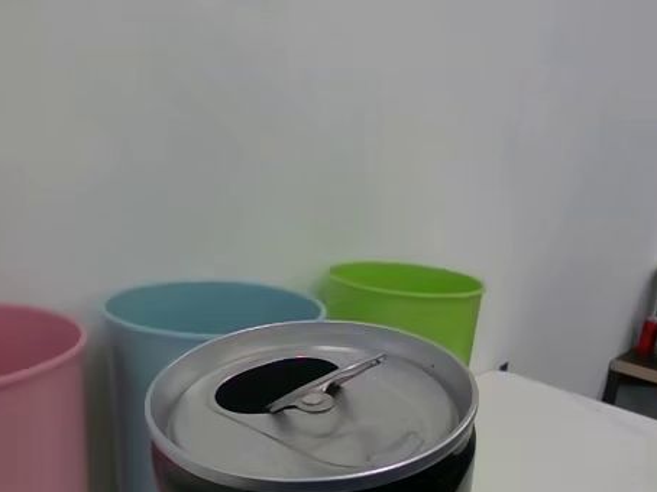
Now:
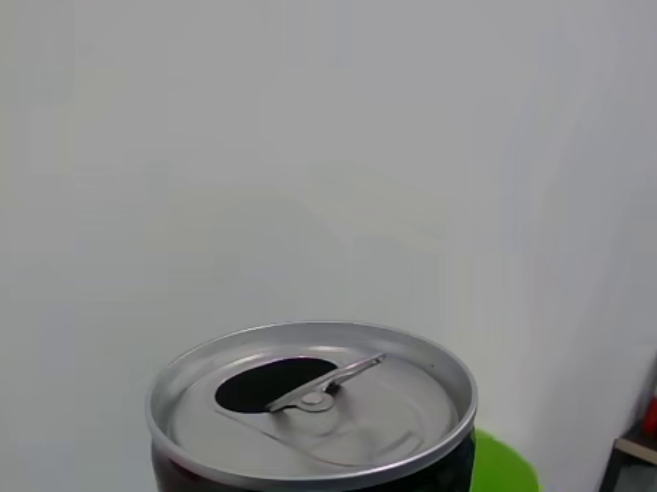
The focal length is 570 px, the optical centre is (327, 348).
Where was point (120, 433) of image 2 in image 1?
[143, 225]
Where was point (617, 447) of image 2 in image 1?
[613, 369]
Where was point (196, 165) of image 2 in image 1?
[190, 12]
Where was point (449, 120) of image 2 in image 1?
[400, 3]
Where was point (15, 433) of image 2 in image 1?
[66, 205]
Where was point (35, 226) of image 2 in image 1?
[76, 42]
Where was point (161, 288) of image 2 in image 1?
[168, 109]
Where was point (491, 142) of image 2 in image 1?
[441, 28]
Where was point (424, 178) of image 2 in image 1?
[382, 52]
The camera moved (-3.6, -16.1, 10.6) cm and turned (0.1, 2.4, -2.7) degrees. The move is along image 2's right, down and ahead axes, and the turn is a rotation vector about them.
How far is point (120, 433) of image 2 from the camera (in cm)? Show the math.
Match in image 1: (143, 225)
Lens distortion: small
With the camera's turn undone = (143, 225) rotated by (-0.1, -2.4, 2.7) degrees = (122, 215)
Disparity in y = 215 - 433 = -218 px
Pixels from centre = 215 - 348 = -133 px
Depth = (focal length * move down - pixels from centre * move ahead) / disparity = (570 * (-16.1) - (-133) * 10.6) / (-218) = (-9177 - (-1409.8)) / (-218) = -7767.2 / (-218) = 35.6 cm
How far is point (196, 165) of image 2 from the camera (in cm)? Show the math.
Match in image 1: (190, 12)
Lens distortion: small
With the camera's turn undone = (190, 12) rotated by (-0.1, -2.4, 2.7) degrees = (181, 3)
Disparity in y = 3 - 165 = -162 px
Pixels from centre = 3 - 348 = -345 px
Depth = (focal length * move down - pixels from centre * move ahead) / disparity = (570 * (-16.1) - (-345) * 10.6) / (-162) = (-9177 - (-3657)) / (-162) = -5520 / (-162) = 34.1 cm
